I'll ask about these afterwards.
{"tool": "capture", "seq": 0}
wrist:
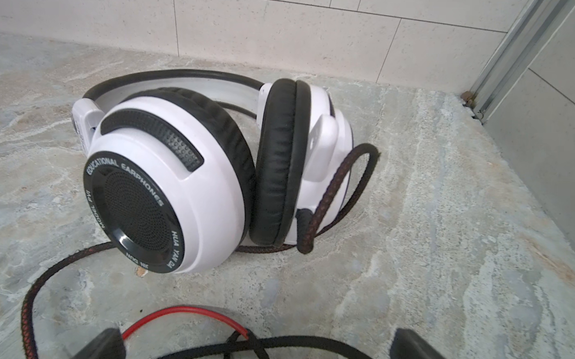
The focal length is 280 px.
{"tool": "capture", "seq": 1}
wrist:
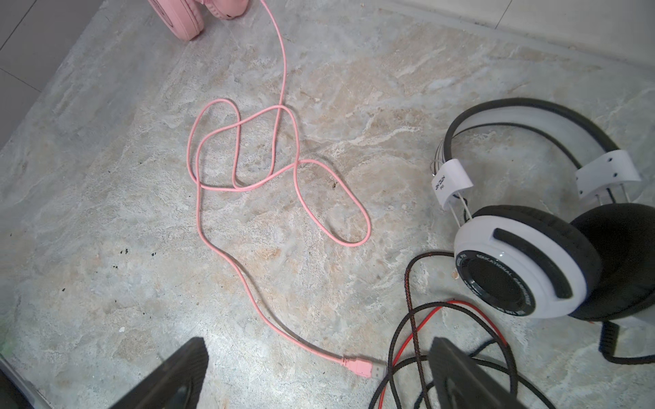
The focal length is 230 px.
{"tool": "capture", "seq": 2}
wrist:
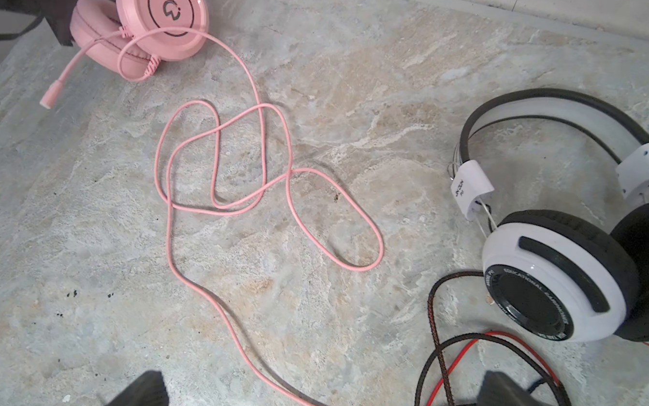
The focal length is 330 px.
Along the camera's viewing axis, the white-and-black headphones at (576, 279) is 217 millimetres out.
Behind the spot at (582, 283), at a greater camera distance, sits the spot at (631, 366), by 62 millimetres.
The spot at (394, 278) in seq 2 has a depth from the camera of 327 millimetres.
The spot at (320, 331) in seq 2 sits 323 millimetres from the camera.
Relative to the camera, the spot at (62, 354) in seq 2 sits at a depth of 355 millimetres.
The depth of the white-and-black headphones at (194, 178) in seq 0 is 118 millimetres.
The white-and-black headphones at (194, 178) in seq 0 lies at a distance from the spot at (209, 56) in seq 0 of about 361 millimetres.
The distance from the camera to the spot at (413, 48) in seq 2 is 407 millimetres.
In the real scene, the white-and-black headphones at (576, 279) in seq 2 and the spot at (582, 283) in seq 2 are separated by 4 millimetres, point to point.
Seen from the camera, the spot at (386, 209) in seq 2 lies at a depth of 350 millimetres.
